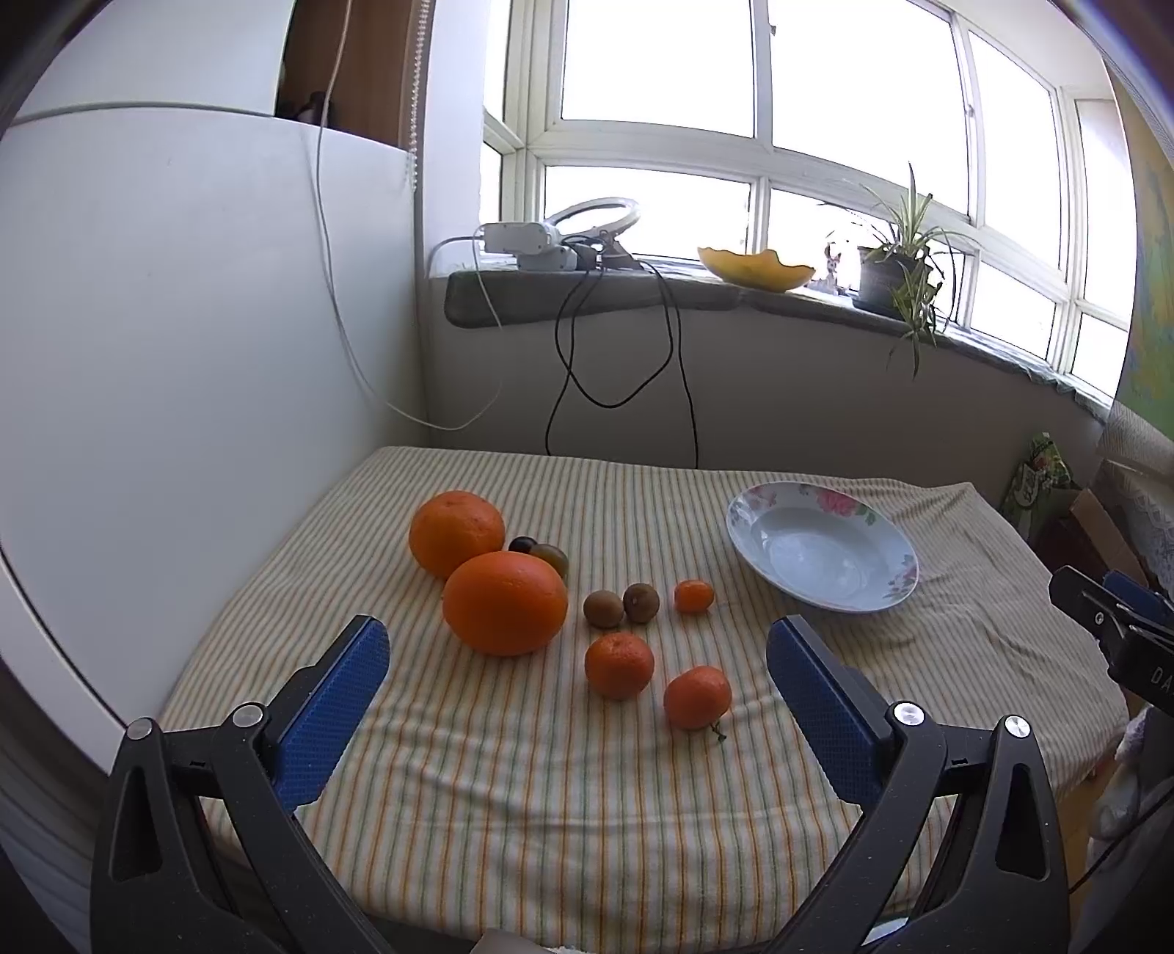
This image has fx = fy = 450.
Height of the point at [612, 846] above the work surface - 0.0 cm.
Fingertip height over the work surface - 13.1 cm.
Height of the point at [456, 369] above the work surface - 5.1 cm.
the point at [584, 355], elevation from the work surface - 7.7 cm.
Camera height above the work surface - 22.6 cm.
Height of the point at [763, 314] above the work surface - 16.1 cm.
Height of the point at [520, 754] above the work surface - 0.0 cm.
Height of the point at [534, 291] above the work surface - 16.8 cm.
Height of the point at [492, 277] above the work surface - 18.9 cm.
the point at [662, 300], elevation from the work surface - 16.4 cm.
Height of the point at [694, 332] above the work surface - 12.1 cm.
